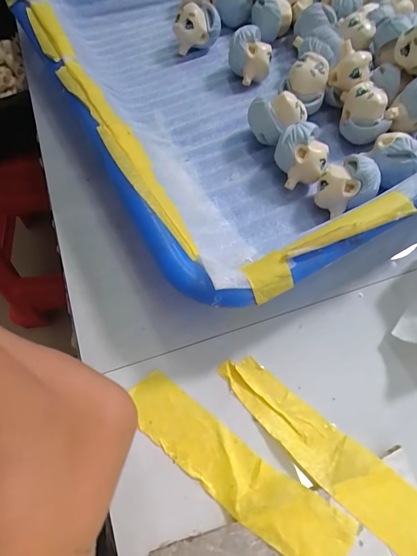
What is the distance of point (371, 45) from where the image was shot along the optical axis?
197 millimetres

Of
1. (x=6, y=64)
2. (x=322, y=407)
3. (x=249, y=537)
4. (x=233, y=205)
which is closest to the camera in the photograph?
(x=249, y=537)

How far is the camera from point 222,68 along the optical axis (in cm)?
21.4

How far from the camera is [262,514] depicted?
11.2cm

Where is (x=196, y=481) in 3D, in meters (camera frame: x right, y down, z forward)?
(-0.004, 0.069, 0.120)

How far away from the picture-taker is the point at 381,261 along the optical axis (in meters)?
0.16

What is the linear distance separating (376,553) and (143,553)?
7.2cm

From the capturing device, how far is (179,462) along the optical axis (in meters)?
0.12

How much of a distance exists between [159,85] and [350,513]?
22.3 centimetres

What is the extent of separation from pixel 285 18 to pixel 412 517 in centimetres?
25.4

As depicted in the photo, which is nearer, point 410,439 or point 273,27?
point 410,439

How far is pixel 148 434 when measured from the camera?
4.95 inches

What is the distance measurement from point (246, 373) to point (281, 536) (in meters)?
0.05

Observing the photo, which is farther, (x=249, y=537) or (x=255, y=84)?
(x=255, y=84)

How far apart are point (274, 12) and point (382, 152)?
4.57 inches

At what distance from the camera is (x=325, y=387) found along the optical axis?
135 millimetres

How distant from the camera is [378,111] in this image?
173 millimetres

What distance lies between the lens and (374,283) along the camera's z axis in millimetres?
156

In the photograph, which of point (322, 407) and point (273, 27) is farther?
point (273, 27)

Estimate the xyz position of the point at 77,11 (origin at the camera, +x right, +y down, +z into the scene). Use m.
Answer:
(-0.083, -0.170, 0.226)

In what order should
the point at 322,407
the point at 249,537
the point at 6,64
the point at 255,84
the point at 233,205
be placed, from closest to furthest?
1. the point at 249,537
2. the point at 322,407
3. the point at 233,205
4. the point at 255,84
5. the point at 6,64

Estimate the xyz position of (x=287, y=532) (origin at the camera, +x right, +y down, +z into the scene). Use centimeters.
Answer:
(2.5, 7.9, 11.0)

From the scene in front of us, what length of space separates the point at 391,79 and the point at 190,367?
0.573ft
